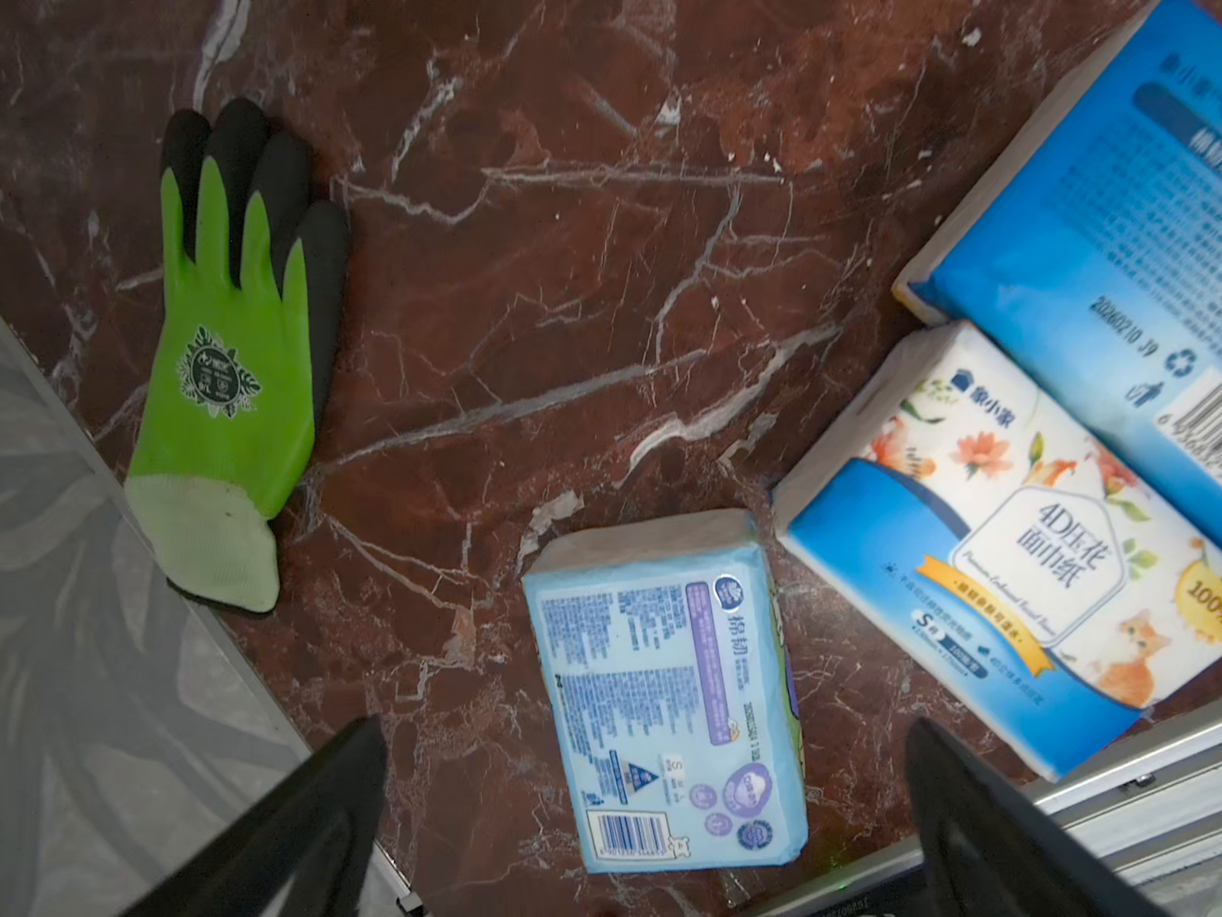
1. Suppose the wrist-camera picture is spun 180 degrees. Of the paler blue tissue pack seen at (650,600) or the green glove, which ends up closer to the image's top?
The paler blue tissue pack
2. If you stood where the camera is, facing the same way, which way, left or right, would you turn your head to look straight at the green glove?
Left
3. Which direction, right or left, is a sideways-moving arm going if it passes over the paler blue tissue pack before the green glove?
Left
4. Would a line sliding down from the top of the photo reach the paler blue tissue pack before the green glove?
No
